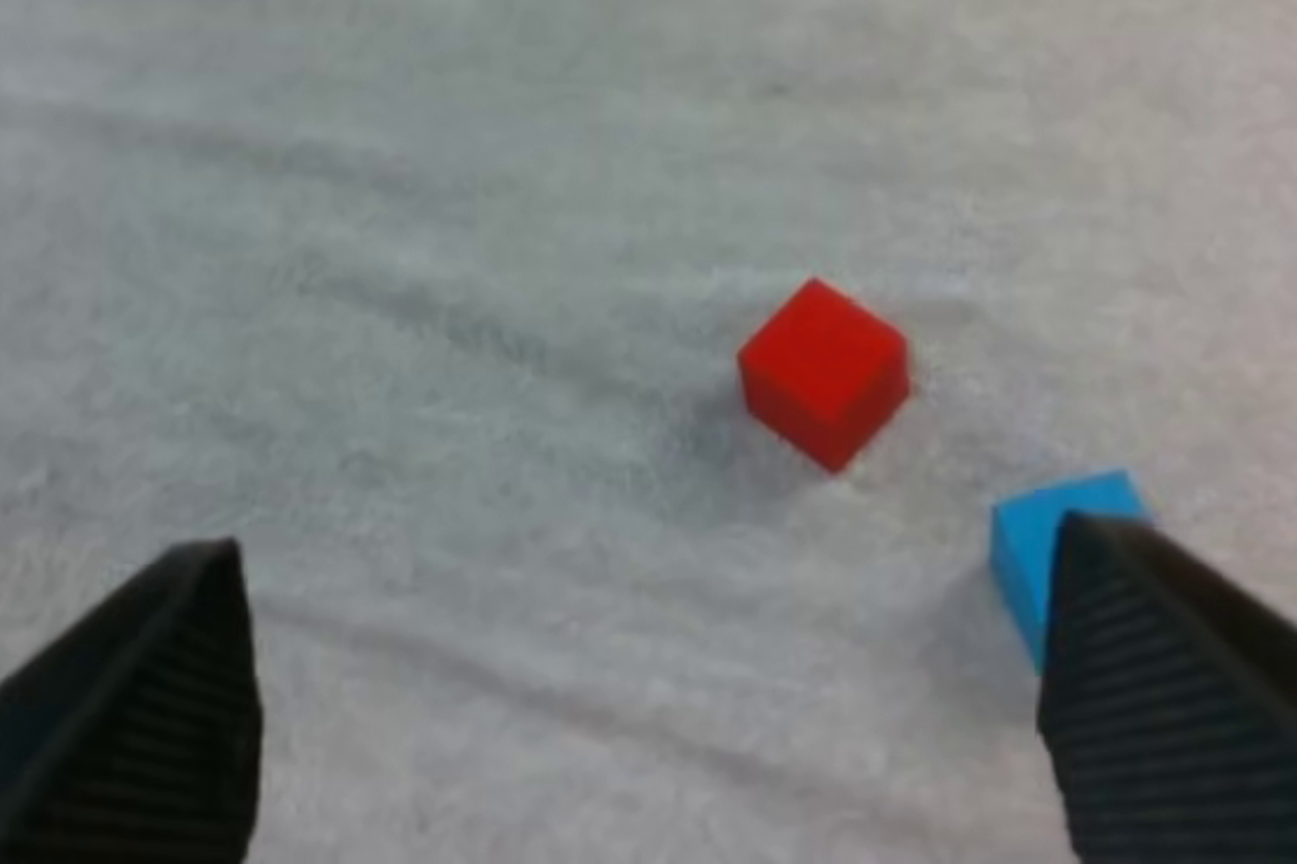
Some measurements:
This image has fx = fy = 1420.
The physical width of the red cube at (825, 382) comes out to 4.8 cm.
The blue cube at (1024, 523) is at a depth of 39.4 cm.
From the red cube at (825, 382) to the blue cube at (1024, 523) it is 7.2 cm.
